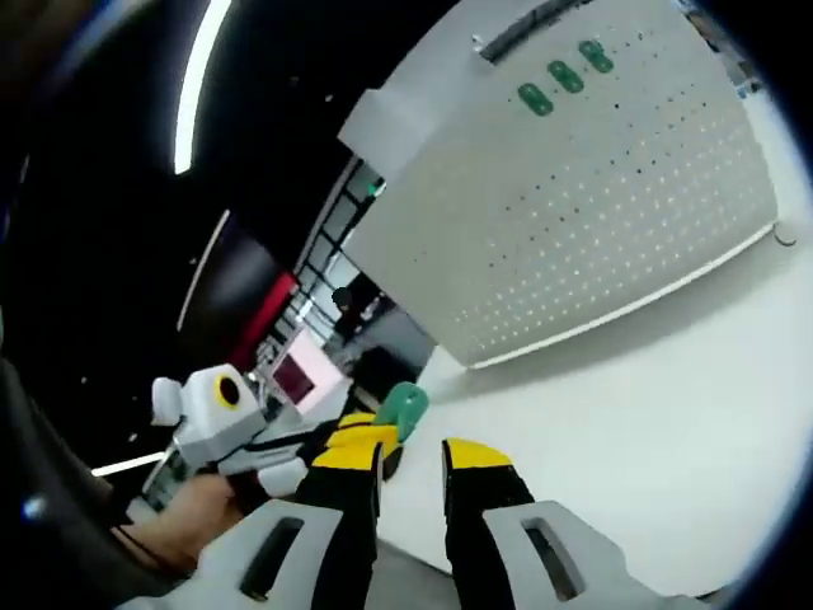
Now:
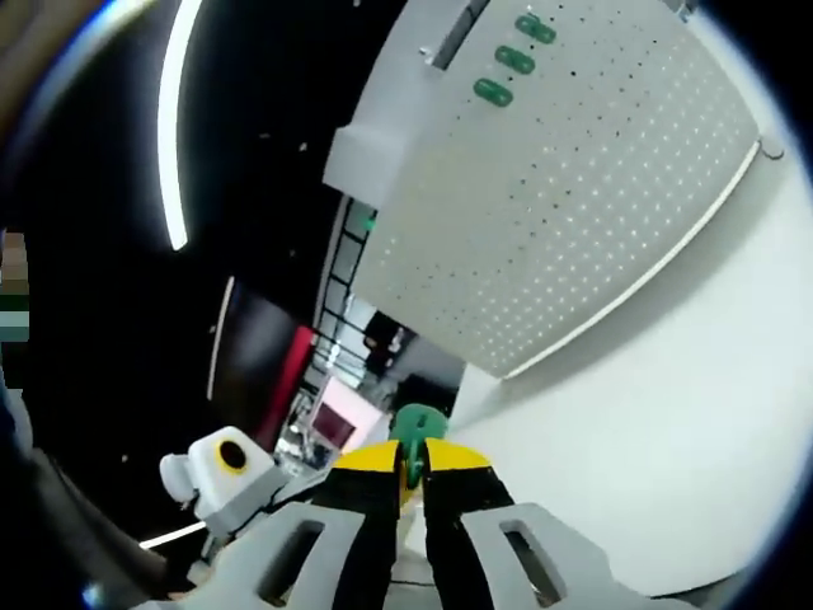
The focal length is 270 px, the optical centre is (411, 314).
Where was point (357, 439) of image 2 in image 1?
[315, 397]
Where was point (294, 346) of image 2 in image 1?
[272, 293]
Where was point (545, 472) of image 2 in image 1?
hidden
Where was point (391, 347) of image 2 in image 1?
[363, 314]
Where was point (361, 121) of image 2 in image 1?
[392, 88]
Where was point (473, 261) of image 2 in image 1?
[469, 249]
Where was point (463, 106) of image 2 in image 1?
[502, 103]
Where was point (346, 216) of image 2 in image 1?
[350, 176]
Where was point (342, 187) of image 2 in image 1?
[354, 147]
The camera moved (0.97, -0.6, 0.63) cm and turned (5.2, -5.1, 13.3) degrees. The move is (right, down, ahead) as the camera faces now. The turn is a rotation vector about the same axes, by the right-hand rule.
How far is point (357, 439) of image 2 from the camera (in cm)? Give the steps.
Same point in image 1: (315, 397)
Lens distortion: too large to triangulate
Depth by eye: about 87.9 cm
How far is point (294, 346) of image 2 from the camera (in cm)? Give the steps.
Same point in image 1: (272, 293)
Lens distortion: too large to triangulate
Depth by eye: about 71.0 cm
